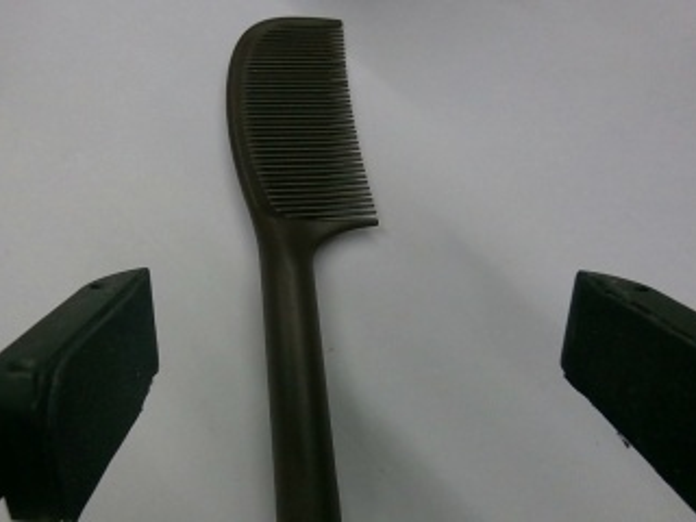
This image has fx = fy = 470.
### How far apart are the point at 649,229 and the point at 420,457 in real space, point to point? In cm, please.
12.8 centimeters

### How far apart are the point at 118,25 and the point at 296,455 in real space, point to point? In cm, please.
19.5 centimeters

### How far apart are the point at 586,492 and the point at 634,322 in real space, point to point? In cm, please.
10.7 centimeters

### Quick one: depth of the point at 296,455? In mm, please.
144 millimeters

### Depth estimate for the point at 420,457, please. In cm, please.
15.7 centimeters

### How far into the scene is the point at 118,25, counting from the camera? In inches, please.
8.0 inches

